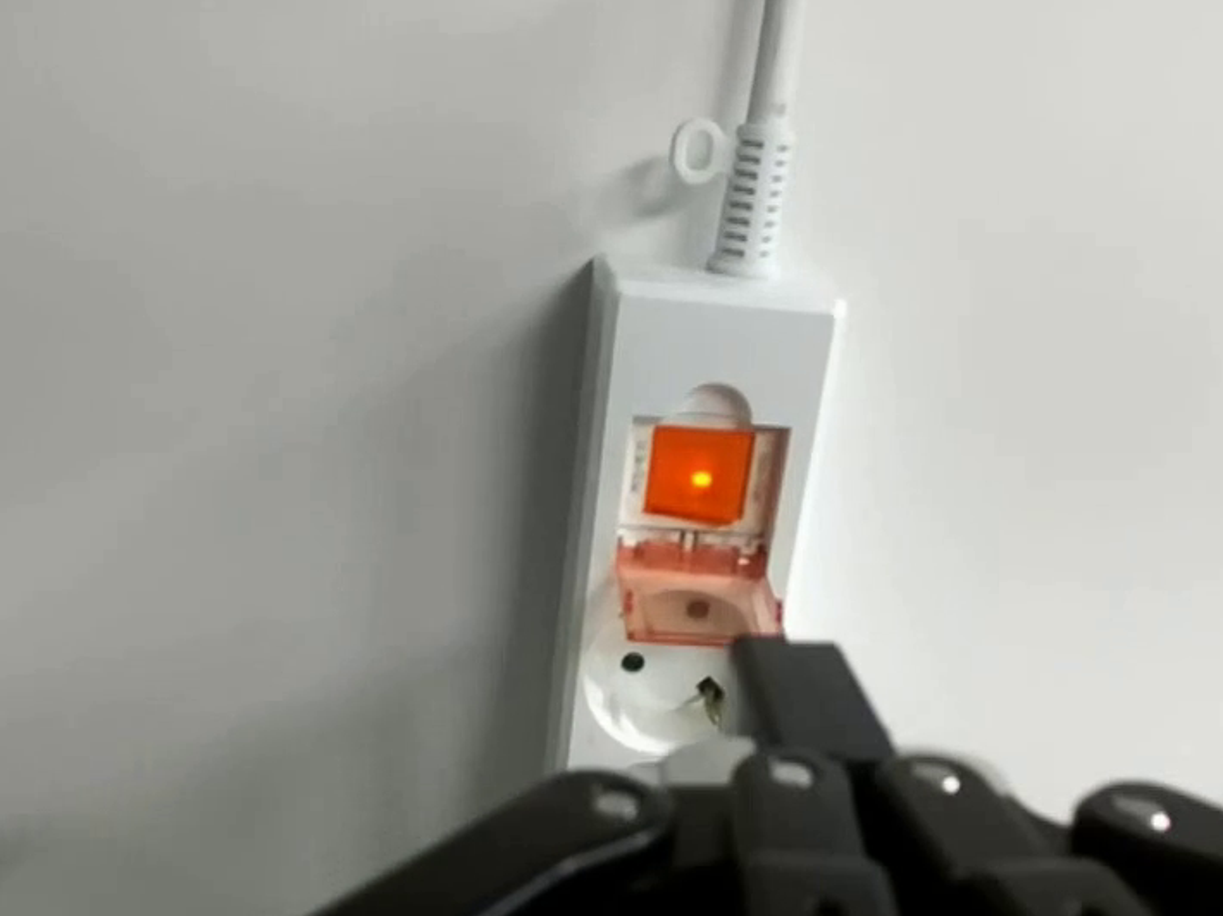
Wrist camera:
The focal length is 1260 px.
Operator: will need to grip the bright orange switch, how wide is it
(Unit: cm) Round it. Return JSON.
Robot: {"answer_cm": 2}
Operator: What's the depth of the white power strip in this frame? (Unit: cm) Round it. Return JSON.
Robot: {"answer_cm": 25}
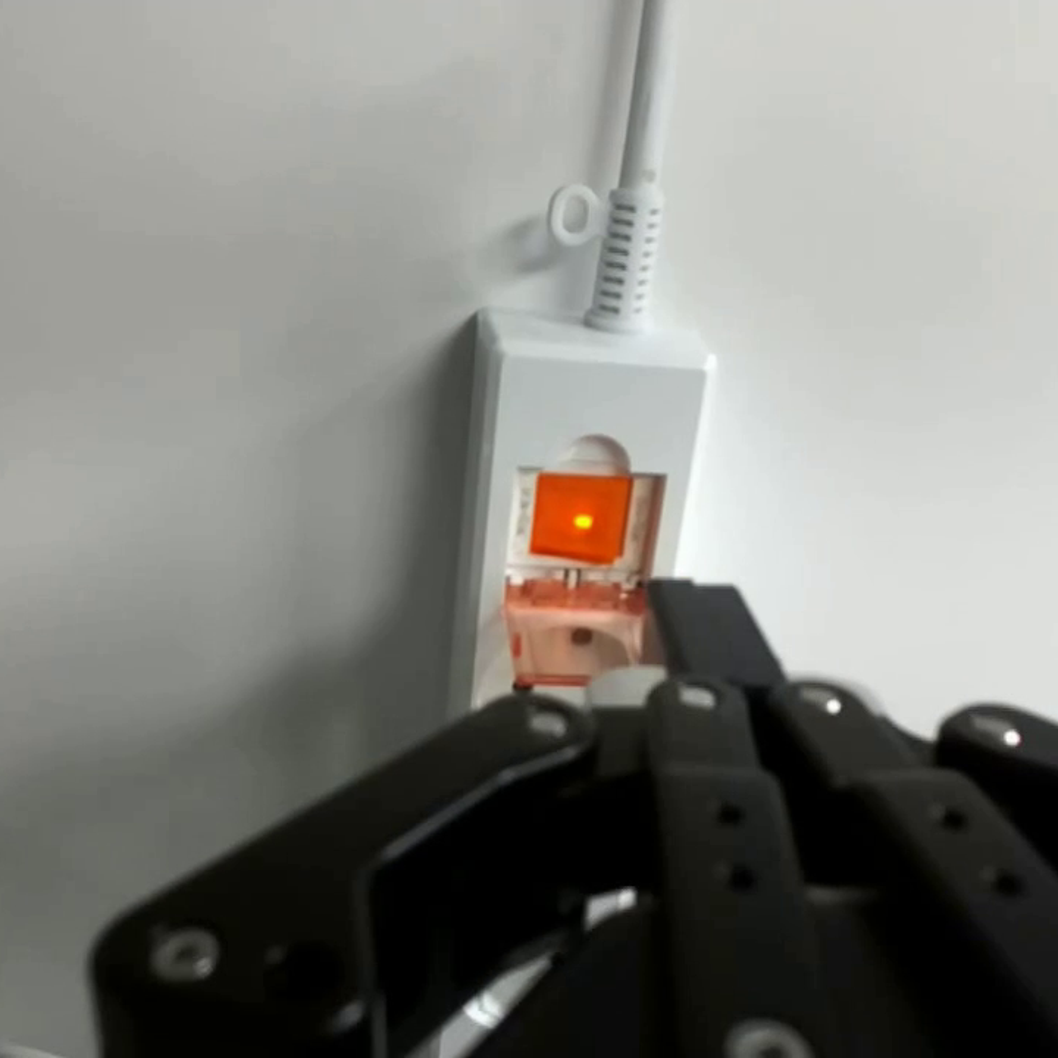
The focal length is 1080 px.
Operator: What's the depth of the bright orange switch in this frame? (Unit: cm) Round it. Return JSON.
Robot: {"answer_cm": 24}
